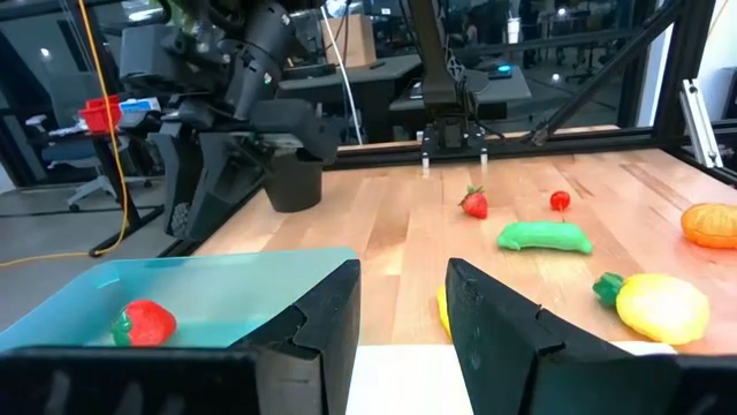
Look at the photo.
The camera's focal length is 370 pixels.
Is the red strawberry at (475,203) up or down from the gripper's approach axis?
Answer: down
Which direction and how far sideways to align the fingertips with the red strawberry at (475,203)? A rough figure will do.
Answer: 13 cm right
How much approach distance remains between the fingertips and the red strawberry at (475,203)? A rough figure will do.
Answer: approximately 37 cm
